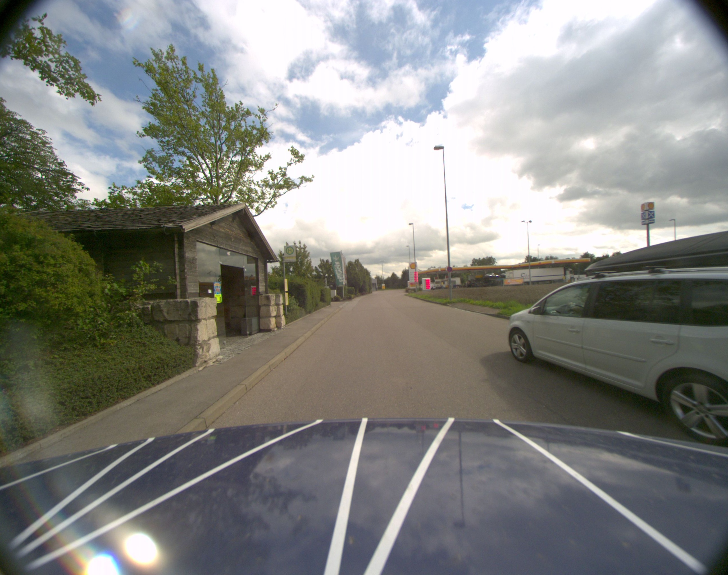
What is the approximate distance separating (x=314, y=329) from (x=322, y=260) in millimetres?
35470

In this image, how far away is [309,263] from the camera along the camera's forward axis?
34.3 m

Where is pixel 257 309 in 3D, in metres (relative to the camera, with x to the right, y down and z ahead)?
(-3.70, 0.66, 8.81)

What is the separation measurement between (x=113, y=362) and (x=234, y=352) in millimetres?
3074

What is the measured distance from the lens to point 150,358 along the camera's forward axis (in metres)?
4.01

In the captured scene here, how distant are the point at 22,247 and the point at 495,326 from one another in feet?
38.2

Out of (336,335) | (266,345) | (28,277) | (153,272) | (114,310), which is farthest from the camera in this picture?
(336,335)

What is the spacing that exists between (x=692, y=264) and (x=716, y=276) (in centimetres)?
38

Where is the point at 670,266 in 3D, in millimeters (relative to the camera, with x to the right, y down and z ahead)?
(3696, -291, 3098)

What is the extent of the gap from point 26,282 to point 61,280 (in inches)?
10.0

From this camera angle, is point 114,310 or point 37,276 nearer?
point 37,276

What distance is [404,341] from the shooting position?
7.94 m

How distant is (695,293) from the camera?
8.27 feet

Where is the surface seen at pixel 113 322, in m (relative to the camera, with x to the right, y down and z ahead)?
(-4.08, 0.51, 4.15)

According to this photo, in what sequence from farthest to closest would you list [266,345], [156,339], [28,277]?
1. [266,345]
2. [156,339]
3. [28,277]

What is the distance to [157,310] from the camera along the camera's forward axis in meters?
4.58

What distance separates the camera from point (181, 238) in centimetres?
456

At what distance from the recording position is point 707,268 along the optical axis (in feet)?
9.01

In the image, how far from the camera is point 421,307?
803 inches

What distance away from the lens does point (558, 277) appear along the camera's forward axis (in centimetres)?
6093

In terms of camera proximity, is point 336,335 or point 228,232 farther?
point 336,335

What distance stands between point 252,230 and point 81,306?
5.36 metres

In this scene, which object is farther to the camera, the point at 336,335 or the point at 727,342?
the point at 336,335
